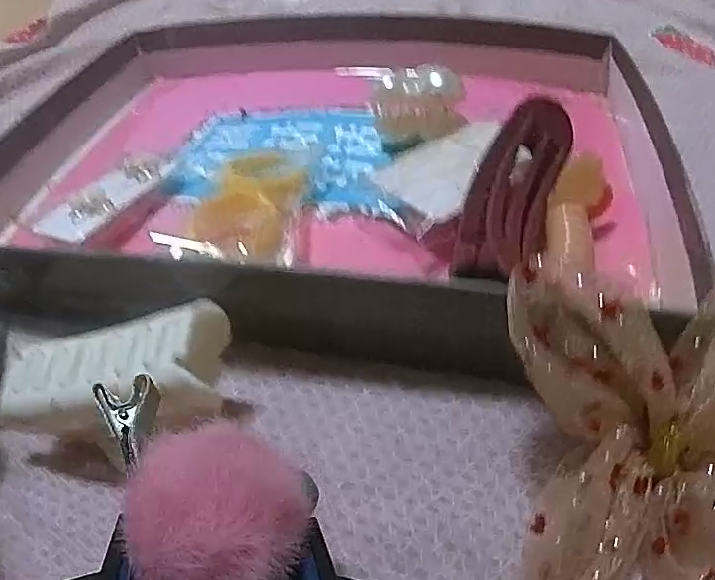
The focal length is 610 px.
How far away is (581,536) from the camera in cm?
12.8

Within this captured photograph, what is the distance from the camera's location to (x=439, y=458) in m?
0.16

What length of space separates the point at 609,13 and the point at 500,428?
0.40 m

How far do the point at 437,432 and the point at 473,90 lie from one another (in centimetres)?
22.0

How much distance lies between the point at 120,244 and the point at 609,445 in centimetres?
19.9

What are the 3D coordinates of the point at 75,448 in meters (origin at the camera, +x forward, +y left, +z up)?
(0.173, 0.089, -0.050)

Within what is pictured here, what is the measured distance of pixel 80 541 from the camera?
15.1 centimetres

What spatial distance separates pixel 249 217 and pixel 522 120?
0.11m

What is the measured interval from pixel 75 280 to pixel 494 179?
0.498ft

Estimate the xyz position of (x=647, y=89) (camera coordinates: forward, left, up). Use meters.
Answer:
(0.252, -0.139, 0.096)

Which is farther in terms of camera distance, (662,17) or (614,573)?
(662,17)

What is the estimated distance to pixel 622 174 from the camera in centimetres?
26.1

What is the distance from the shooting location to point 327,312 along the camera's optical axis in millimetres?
177

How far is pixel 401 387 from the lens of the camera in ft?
0.59

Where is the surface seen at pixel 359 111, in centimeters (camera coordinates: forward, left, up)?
(30.6, -0.4, 9.2)

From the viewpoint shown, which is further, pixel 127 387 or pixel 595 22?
pixel 595 22

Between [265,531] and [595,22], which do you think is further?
[595,22]

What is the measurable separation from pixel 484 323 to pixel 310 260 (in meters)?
0.08

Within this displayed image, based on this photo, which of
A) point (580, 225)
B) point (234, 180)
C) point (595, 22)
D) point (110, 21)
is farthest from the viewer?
point (110, 21)

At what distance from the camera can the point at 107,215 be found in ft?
0.78

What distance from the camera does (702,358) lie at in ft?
0.44

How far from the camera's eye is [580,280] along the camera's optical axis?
140mm

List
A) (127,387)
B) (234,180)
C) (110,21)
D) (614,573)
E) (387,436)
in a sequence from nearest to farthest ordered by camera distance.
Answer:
1. (614,573)
2. (127,387)
3. (387,436)
4. (234,180)
5. (110,21)
